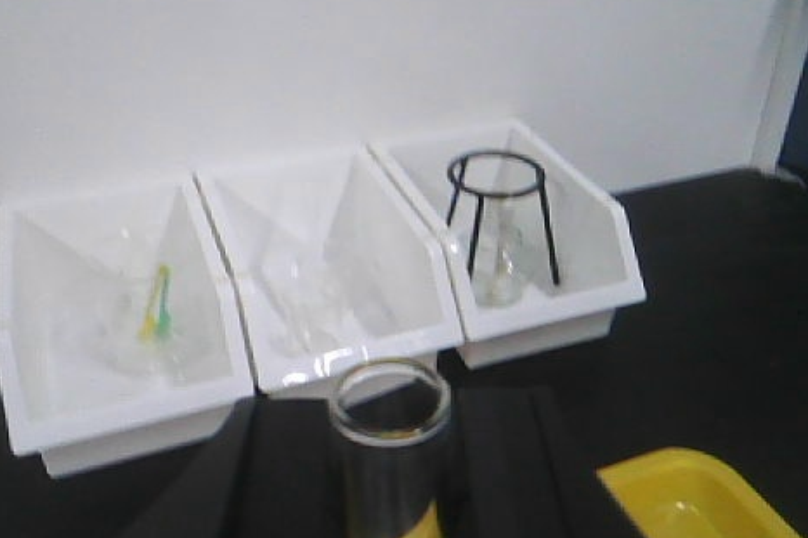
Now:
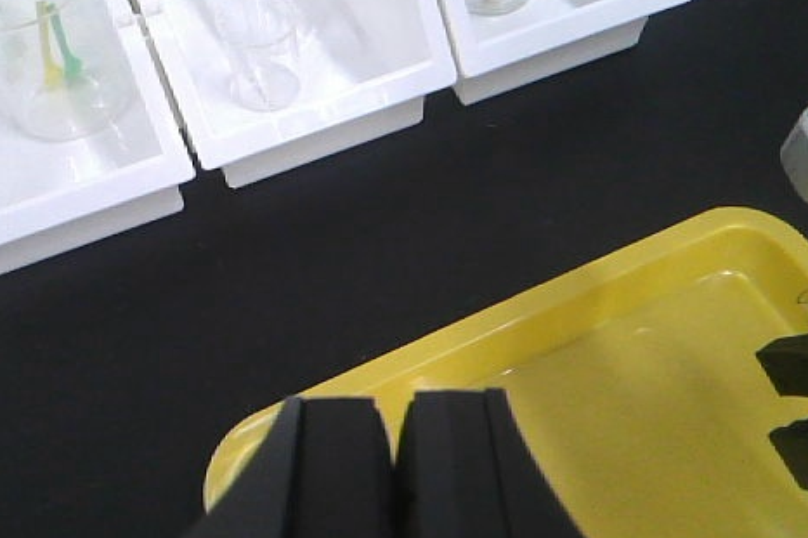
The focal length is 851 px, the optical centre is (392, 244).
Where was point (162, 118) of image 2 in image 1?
[236, 346]
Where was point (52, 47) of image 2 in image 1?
[155, 304]
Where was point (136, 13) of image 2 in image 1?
[229, 276]
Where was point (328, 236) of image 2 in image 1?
hidden
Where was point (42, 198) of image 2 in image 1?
[136, 401]
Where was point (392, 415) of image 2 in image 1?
out of view
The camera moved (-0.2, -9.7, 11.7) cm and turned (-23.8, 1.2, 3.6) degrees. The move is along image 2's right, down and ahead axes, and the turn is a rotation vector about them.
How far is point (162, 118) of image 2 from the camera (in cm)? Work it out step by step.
Match in image 1: (236, 346)
Lens distortion: small
With the camera's turn undone = (236, 346) rotated by (23.8, -1.2, -3.6) degrees = (207, -5)
Disparity in y = -5 − 118 = -123 px
Pixels from centre = -5 − 244 = -249 px
Depth = (focal length × move down − pixels from centre × move ahead) ÷ disparity = (851 × (-9.7) − (-249) × 11.7) ÷ (-123) = (-8254.7 − (-2913.3)) ÷ (-123) = -5341.4 ÷ (-123) = 43.4 cm
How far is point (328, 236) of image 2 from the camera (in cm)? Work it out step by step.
Match in image 1: hidden, so can't triangulate
Estimated depth ≈ 49.5 cm
